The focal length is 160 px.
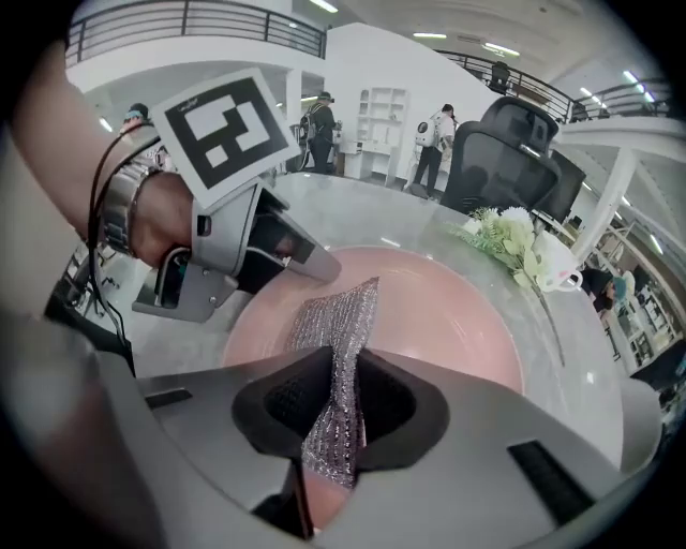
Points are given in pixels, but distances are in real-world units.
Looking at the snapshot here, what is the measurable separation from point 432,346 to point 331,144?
3.649 m

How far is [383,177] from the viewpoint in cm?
320.7

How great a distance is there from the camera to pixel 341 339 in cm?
10.6

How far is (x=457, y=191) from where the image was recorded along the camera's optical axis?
56.7cm

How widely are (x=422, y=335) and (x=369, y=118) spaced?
385.0 cm

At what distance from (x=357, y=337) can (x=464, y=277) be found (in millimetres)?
214

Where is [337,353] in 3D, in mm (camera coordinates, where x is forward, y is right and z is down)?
(101, -5, 56)

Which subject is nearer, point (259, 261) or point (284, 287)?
point (259, 261)

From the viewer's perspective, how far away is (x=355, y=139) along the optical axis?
2.860 meters

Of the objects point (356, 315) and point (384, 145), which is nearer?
point (356, 315)

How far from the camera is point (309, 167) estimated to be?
2.956 m

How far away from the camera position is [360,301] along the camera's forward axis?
0.115 m

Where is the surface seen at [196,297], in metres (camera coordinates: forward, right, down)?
(0.086, -0.099, 0.019)

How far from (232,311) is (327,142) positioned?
140.95 inches

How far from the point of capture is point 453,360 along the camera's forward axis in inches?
5.09

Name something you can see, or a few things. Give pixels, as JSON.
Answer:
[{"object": "mezzanine railing", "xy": [183, 23]}, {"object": "black office chair", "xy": [515, 145]}]

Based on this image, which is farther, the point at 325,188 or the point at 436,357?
the point at 325,188

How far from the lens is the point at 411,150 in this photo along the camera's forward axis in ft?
8.459
